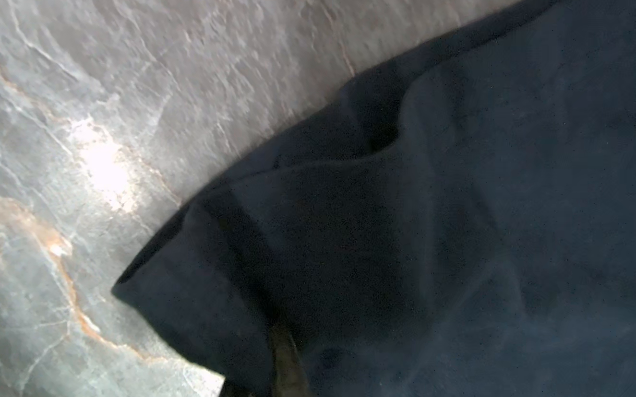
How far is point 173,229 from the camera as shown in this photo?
0.090m

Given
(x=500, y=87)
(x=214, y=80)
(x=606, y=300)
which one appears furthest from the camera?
(x=606, y=300)

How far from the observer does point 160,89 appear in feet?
0.263

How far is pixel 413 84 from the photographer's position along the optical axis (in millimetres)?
97

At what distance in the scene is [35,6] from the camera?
0.219ft

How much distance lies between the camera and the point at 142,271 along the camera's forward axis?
8.8cm

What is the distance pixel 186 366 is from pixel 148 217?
0.048 metres

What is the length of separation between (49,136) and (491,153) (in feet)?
0.421

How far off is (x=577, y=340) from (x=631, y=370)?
3.2 cm

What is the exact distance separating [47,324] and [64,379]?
0.018 meters

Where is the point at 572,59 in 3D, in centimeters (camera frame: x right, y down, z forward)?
(7.5, -4.0, 10.9)

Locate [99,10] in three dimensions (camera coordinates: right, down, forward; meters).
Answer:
(-0.056, -0.045, 0.071)

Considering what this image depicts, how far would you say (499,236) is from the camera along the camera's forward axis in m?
0.115

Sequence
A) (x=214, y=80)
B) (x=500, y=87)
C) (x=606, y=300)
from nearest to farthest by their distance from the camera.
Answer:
(x=214, y=80) → (x=500, y=87) → (x=606, y=300)

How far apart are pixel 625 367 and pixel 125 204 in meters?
0.183

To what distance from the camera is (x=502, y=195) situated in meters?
0.113

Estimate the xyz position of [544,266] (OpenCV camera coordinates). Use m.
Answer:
(0.072, 0.020, 0.122)

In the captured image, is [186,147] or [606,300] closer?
[186,147]

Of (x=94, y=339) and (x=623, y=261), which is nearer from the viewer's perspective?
(x=94, y=339)

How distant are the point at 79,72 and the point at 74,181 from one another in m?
0.028

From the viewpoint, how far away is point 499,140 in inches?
4.25

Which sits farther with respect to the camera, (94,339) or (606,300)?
(606,300)

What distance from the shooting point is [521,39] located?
0.338 ft
